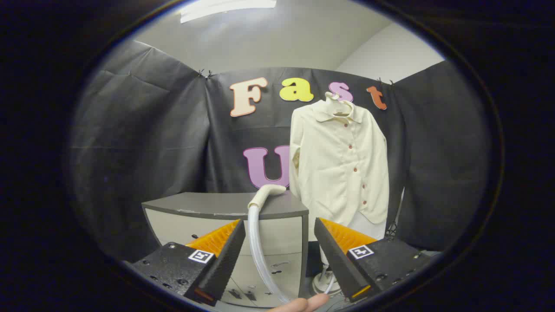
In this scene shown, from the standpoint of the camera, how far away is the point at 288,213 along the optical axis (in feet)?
1.041

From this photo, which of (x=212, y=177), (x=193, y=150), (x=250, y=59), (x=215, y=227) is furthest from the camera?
(x=250, y=59)

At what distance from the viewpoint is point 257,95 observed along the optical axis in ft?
2.639

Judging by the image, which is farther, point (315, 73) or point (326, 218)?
point (315, 73)

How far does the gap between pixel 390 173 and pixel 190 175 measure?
4.258 feet

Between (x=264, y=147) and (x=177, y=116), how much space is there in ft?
1.793

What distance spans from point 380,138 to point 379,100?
0.747 metres

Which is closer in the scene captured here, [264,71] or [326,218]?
[326,218]

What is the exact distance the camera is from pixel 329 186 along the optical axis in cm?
46.2

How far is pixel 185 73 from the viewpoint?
550mm

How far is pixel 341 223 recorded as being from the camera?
43.2 cm

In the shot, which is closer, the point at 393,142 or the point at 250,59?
the point at 393,142

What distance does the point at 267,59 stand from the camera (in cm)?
171.2

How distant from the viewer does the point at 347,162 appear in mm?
481

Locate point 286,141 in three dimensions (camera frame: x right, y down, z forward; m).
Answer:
(0.033, -0.137, 0.826)

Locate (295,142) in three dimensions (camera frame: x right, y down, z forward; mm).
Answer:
(51, -76, 487)

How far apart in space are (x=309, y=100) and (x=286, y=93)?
0.525ft

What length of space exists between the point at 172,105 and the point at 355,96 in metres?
1.232

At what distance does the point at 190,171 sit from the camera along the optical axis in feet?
2.018

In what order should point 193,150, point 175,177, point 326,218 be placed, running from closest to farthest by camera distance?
point 326,218 → point 175,177 → point 193,150

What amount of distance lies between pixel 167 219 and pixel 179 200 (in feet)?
0.455

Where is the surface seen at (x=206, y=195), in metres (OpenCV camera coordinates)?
(-0.318, 0.165, 0.537)

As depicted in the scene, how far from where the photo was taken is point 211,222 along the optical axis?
0.982 feet
